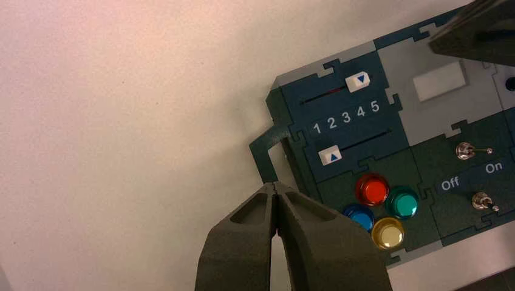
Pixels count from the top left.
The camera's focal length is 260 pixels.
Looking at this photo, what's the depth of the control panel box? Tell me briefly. 25.5 centimetres from the camera.
